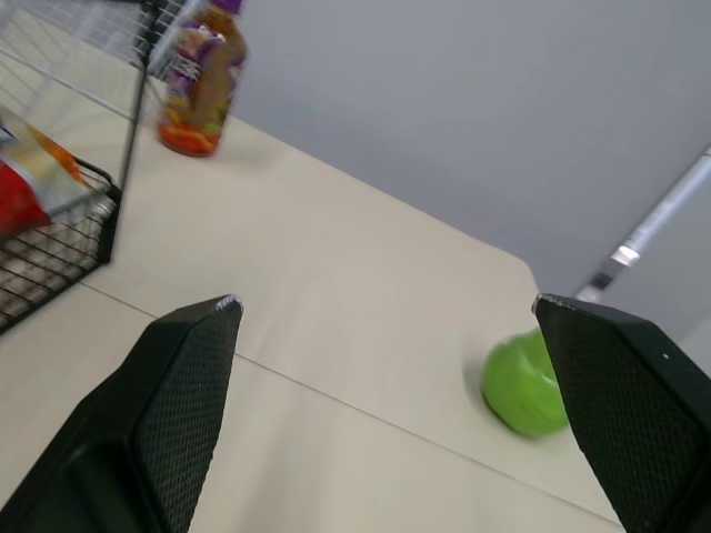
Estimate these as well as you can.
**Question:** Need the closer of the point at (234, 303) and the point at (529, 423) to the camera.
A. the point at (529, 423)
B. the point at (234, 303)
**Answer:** B

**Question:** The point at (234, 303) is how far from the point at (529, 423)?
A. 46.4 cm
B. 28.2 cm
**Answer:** B

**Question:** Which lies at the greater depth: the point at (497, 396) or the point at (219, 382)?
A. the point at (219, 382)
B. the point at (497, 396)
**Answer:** B

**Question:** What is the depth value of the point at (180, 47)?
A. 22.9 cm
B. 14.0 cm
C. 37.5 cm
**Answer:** C

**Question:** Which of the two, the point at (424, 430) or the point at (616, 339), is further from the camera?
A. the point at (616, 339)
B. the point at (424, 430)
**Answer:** B

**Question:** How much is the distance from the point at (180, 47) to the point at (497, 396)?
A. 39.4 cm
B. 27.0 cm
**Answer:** A

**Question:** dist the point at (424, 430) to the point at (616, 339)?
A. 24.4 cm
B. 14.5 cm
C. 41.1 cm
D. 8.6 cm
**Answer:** A

